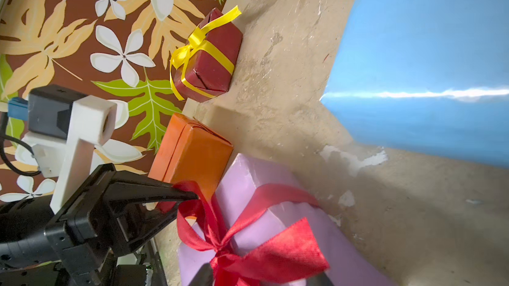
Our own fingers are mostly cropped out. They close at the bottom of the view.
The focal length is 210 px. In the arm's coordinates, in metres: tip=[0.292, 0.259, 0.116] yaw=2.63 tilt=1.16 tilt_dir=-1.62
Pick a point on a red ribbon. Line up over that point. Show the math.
Red ribbon: at (288, 258)
Where the gripper would land: (269, 274)
Gap right in the image: about 0.013 m
Gap up in the image: about 0.006 m
Image right, in the arm's axes = (cos(yaw), sin(yaw)) = (cos(2.63), sin(2.63)) = (-0.872, 0.490)
Image up, in the arm's axes = (-sin(yaw), cos(yaw)) = (-0.490, -0.872)
Move = gap right * image right + gap up * image up = 0.013 * (-0.872, 0.490) + 0.006 * (-0.490, -0.872) = (-0.014, 0.001) m
Goal = tip + move = (0.292, 0.259) + (-0.014, 0.001) = (0.278, 0.260) m
Length of the move = sqrt((-0.014)^2 + 0.001^2) = 0.014 m
Lined up already (within 0.02 m)? 0.014 < 0.02, so yes
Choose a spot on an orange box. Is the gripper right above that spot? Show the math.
Orange box: at (192, 156)
Where the gripper would land: (269, 274)
Gap right in the image: about -0.188 m
Gap up in the image: about 0.147 m
Image right, in the arm's axes = (cos(yaw), sin(yaw)) = (cos(2.63), sin(2.63)) = (-0.872, 0.490)
Image up, in the arm's axes = (-sin(yaw), cos(yaw)) = (-0.490, -0.872)
Move = gap right * image right + gap up * image up = -0.188 * (-0.872, 0.490) + 0.147 * (-0.490, -0.872) = (0.092, -0.220) m
Goal = tip + move = (0.292, 0.259) + (0.092, -0.220) = (0.384, 0.039) m
Length of the move = sqrt(0.092^2 + (-0.220)^2) = 0.238 m
Lined up (within 0.02 m)? 0.238 >= 0.02, so no
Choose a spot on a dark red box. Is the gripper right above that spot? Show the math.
Dark red box: at (209, 76)
Where the gripper would land: (269, 274)
Gap right in the image: about -0.189 m
Gap up in the image: about 0.312 m
Image right, in the arm's axes = (cos(yaw), sin(yaw)) = (cos(2.63), sin(2.63)) = (-0.872, 0.490)
Image up, in the arm's axes = (-sin(yaw), cos(yaw)) = (-0.490, -0.872)
Move = gap right * image right + gap up * image up = -0.189 * (-0.872, 0.490) + 0.312 * (-0.490, -0.872) = (0.012, -0.365) m
Goal = tip + move = (0.292, 0.259) + (0.012, -0.365) = (0.304, -0.106) m
Length of the move = sqrt(0.012^2 + (-0.365)^2) = 0.365 m
Lined up (within 0.02 m)? 0.365 >= 0.02, so no
